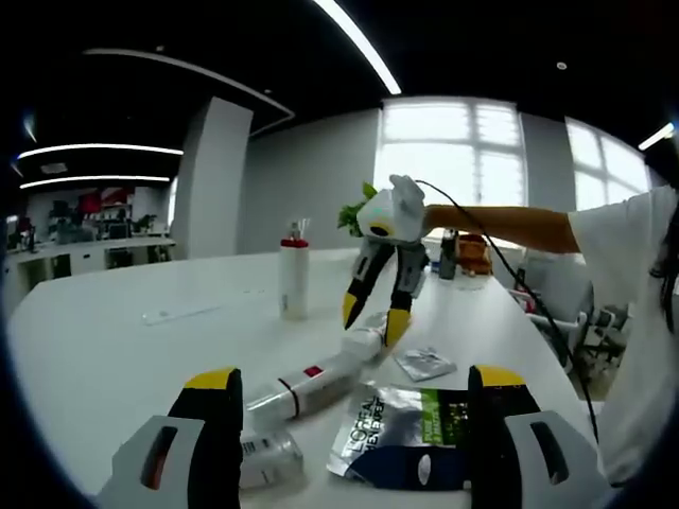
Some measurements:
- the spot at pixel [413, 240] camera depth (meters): 0.26
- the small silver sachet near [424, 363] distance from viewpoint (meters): 0.25
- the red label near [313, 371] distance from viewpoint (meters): 0.18
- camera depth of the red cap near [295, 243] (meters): 0.34
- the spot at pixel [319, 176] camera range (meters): 2.79
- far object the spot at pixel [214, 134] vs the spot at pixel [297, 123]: spot at pixel [297, 123]
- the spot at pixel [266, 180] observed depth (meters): 3.29
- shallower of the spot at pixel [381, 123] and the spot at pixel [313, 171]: spot at pixel [381, 123]
